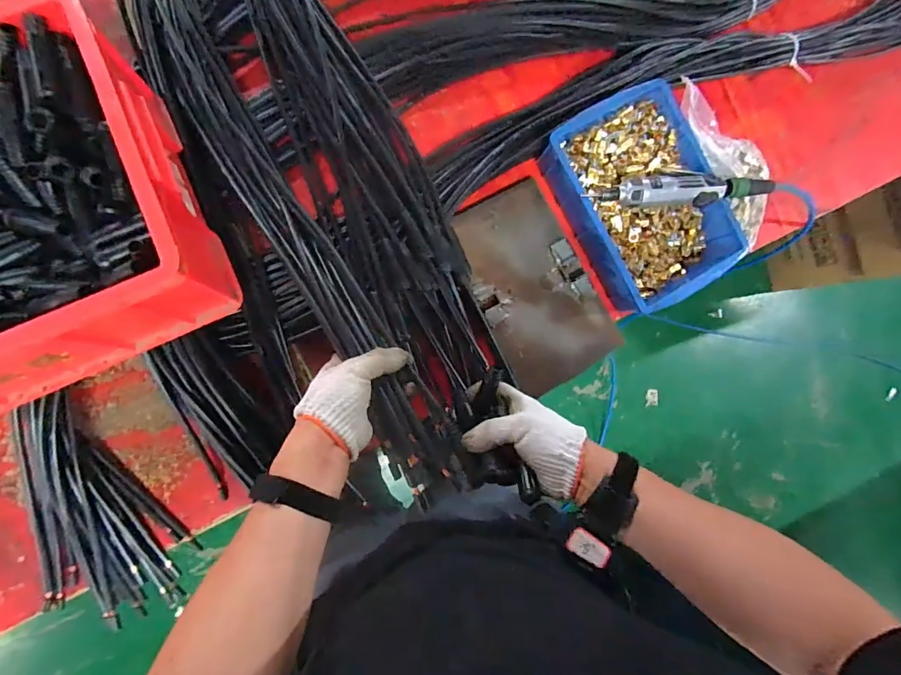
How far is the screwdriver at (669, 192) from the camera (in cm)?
63.1
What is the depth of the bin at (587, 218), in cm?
66.2
